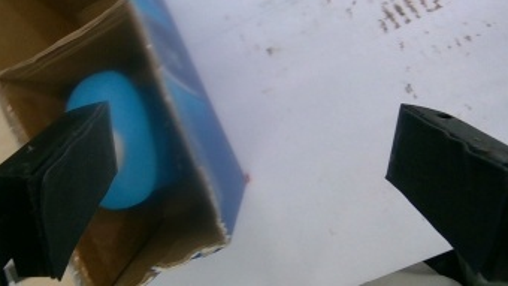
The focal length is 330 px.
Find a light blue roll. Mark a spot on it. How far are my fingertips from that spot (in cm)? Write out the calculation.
Where the fingertips would meet: pixel (247, 128), depth ≈ 11.4 cm
Light blue roll: pixel (148, 169), depth ≈ 18.6 cm
Ahead = object depth − fingertip depth = 18.6 − 11.4 = 7.2 cm
Right of the fingertips ≈ -5.1 cm
Down from the fingertips ≈ 2.9 cm
Distance = √(ahead² + right² + down²) = √(7.2² + (-5.1)² + 2.9²) = 9.3 cm
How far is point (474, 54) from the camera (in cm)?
31.8
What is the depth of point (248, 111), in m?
0.341
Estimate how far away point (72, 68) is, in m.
0.232
